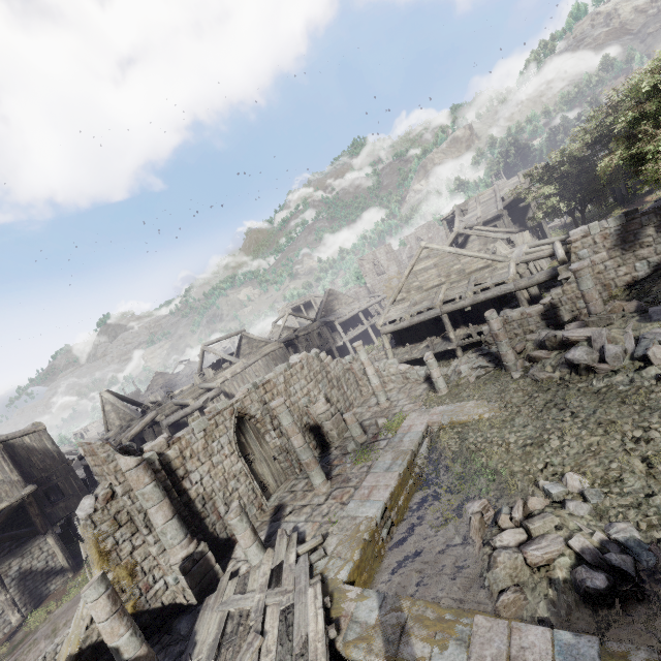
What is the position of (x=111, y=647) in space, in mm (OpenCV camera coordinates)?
(-4721, 6809, 7109)

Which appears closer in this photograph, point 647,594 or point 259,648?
point 647,594

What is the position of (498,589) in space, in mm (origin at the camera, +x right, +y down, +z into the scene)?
(3465, 5342, 6824)

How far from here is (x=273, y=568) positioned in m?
9.42

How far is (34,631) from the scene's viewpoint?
48.3 feet

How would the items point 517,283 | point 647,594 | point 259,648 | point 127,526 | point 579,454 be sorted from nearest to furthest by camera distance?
point 647,594, point 259,648, point 579,454, point 127,526, point 517,283

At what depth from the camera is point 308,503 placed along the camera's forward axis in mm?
12578

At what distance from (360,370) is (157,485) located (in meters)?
13.9

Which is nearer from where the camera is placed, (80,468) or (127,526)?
(127,526)

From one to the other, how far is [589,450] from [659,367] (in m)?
3.42

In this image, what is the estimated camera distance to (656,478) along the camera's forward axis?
7.21 meters

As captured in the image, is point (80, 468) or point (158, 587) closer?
point (158, 587)

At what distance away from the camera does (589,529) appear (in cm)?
689

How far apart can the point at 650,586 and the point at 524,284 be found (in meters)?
14.3

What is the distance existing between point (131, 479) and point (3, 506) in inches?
470

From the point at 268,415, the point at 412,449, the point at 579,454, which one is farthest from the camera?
the point at 268,415

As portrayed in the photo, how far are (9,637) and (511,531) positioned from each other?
23076 millimetres

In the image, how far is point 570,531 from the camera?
22.7 ft

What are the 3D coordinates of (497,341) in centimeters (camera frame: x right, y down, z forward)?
(727, 47, 1440)

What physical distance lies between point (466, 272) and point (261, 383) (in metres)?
14.5

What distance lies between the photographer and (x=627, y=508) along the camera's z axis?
7.07 metres

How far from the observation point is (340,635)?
22.7 ft

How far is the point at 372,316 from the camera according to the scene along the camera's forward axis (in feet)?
149
